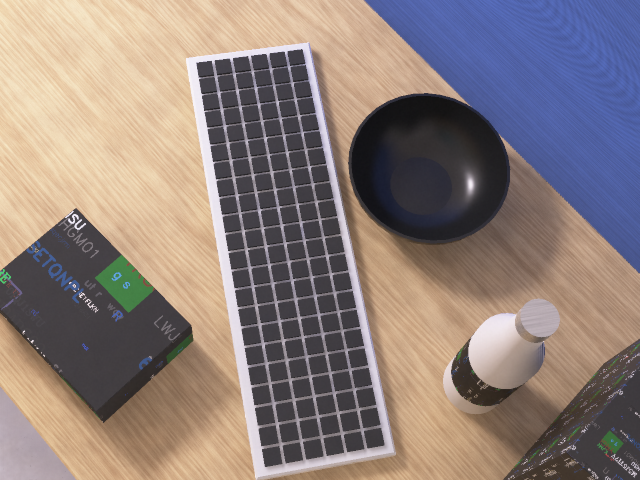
[request] Depth to the box at (91, 314), please. [centimetres] Round it.
[reply] 95cm
[request] How far into the scene is the keyboard at (287, 264), counting from the camera, in centimetres? Round it.
[reply] 102cm
[request] Is the bowl at (428, 169) less than 200cm out from the lens?
[reply] Yes
[request] Does the bottle at (500, 357) sit beyond the 50cm mark from the camera?
[reply] Yes
[request] Guess how far the spot at pixel (268, 28) is from the lens. [centimetres] Round it.
[reply] 113cm
